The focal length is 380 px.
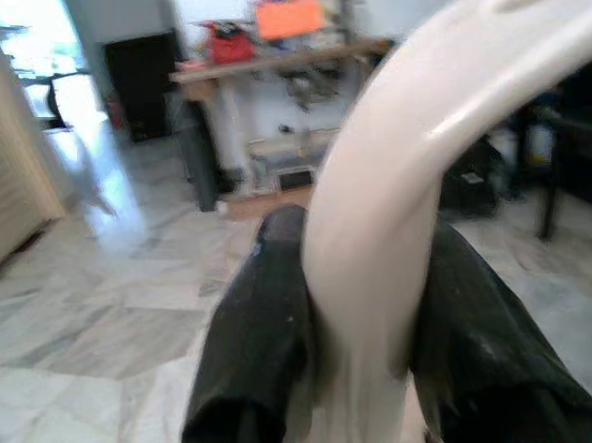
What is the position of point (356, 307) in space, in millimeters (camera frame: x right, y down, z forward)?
(10, 14, 62)

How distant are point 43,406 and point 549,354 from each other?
50.19 inches

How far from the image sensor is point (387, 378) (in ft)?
0.23

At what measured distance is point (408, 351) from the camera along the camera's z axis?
0.07m

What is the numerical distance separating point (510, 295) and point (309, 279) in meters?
0.04

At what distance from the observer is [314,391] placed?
0.07 metres

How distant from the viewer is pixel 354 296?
0.06 meters

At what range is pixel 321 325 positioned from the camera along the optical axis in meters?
0.06

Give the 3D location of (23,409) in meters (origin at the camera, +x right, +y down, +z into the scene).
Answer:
(-0.720, 0.499, 1.010)

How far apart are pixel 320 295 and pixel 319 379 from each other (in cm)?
1.9

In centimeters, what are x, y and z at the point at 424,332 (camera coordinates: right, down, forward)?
(2.2, 1.9, 6.5)

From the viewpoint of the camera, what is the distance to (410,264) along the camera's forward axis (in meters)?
0.06

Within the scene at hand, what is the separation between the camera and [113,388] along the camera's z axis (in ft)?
3.37

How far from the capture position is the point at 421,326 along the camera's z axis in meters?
0.07

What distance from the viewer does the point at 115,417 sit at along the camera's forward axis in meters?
0.96

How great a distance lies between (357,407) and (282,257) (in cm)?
3.4

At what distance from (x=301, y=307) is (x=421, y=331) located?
0.076ft
